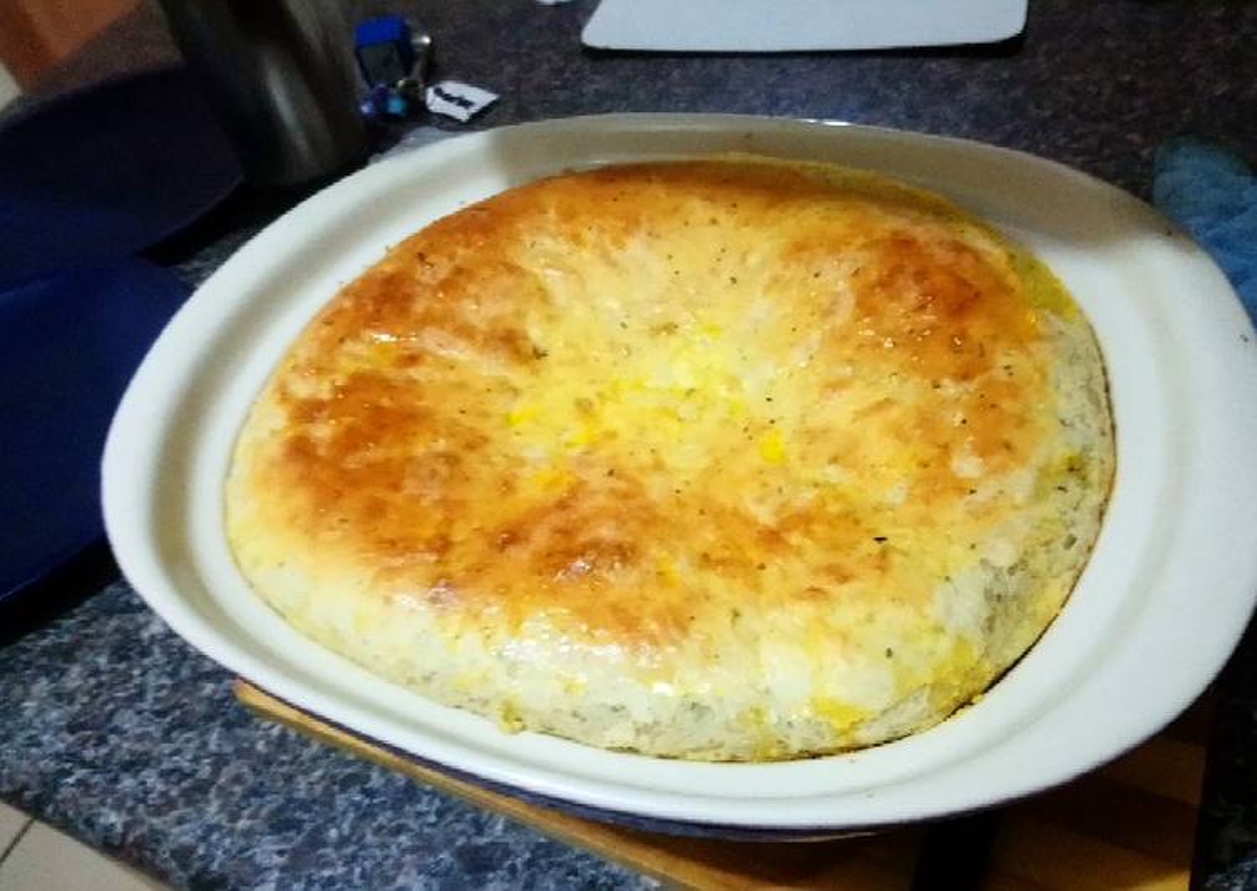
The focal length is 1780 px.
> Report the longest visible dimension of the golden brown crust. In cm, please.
24.0 centimetres.
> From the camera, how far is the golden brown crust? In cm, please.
51.3 centimetres.
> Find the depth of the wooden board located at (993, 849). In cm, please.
46.2 centimetres.
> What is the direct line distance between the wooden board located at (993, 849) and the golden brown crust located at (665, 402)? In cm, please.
15.3 centimetres.
